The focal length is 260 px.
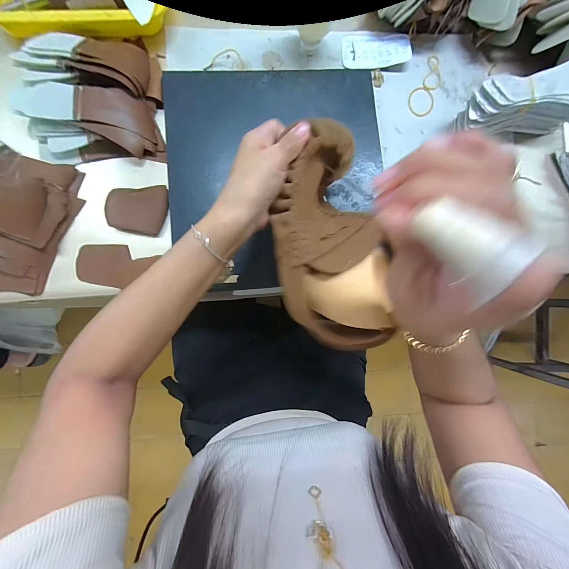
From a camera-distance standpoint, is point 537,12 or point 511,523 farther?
point 537,12

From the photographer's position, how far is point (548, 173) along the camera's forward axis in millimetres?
424

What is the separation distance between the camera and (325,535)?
179 mm

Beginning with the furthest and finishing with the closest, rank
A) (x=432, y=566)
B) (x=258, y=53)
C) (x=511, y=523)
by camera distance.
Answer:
(x=258, y=53) → (x=511, y=523) → (x=432, y=566)

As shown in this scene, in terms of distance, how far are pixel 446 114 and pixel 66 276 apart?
616 mm

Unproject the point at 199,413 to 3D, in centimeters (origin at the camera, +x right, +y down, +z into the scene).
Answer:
(-13.7, 20.9, 42.2)

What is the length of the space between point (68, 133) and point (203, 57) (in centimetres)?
21.9

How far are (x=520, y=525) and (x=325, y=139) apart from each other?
343mm

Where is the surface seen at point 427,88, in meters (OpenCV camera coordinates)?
(0.226, -0.309, 0.411)

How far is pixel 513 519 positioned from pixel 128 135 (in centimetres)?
55.2

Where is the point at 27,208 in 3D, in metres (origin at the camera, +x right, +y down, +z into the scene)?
(-0.331, -0.098, 0.335)

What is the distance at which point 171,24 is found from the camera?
1.272 feet

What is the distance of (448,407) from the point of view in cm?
26.9

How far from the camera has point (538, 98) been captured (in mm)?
347

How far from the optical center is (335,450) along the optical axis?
0.24 metres

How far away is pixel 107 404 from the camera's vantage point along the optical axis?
223 millimetres

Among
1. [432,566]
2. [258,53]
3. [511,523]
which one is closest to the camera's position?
[432,566]

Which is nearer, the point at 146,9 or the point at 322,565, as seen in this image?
the point at 322,565

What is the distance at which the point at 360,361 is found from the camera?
1.772 feet

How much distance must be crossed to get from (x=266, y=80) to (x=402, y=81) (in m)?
0.21

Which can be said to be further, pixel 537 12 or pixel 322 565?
pixel 537 12

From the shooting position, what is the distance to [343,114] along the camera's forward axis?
36.9 cm

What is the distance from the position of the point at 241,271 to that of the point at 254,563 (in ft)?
0.91
